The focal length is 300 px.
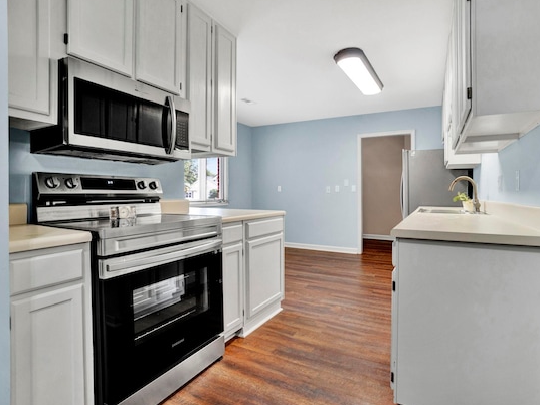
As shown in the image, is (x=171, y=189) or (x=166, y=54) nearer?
(x=166, y=54)

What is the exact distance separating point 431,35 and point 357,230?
3254mm

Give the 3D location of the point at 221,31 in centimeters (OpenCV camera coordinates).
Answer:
(-38, -136, 244)

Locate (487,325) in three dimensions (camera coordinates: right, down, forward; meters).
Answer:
(0.86, 0.49, 1.17)

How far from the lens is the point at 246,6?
7.11 ft

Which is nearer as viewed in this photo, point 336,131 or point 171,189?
point 171,189

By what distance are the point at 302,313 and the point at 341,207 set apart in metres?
2.89

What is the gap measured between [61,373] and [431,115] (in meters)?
5.10

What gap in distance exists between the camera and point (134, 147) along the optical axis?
1.81m

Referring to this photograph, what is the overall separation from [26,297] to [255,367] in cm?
127

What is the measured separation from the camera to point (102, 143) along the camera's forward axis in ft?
5.44

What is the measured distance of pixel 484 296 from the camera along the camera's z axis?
1.17 meters

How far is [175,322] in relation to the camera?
168 centimetres

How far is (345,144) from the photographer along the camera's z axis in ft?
17.1

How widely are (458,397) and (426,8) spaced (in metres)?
2.38

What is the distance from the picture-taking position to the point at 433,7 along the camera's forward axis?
6.82ft

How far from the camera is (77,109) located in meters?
1.56

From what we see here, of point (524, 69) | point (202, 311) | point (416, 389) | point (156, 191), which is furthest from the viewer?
point (156, 191)

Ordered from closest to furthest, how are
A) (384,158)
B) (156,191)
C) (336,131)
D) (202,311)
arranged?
(202,311)
(156,191)
(336,131)
(384,158)

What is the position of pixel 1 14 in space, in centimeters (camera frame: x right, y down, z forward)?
(-81, -57, 97)

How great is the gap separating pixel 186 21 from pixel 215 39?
29 cm

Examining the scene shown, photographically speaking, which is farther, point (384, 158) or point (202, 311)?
point (384, 158)

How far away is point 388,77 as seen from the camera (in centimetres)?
343
